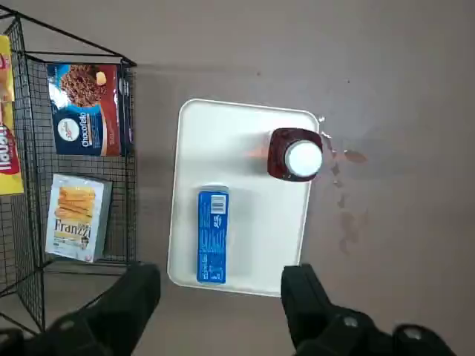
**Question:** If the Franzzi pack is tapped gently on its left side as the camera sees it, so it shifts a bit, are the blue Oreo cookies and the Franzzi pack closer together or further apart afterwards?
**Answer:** Closer together.

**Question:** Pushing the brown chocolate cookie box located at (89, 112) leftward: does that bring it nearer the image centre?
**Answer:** No.

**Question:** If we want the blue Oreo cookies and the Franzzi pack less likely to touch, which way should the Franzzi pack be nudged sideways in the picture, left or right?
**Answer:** Left.

